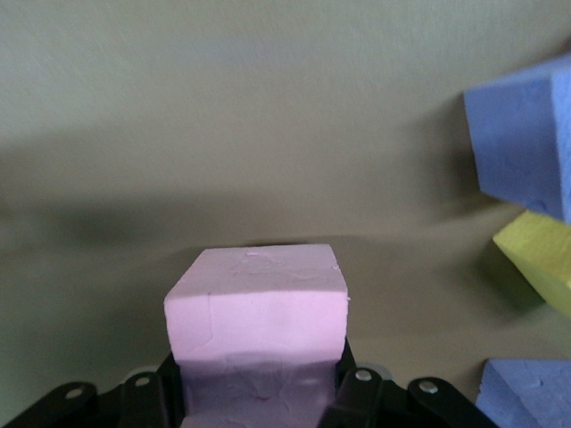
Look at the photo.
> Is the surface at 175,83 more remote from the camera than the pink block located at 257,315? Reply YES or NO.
YES.
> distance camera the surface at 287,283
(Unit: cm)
12.5 centimetres.
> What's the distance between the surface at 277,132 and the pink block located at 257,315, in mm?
104 millimetres.
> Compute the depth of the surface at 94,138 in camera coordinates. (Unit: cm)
18.7 centimetres.
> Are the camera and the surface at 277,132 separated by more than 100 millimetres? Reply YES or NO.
YES.
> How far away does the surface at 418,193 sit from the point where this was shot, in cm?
19.7 centimetres.
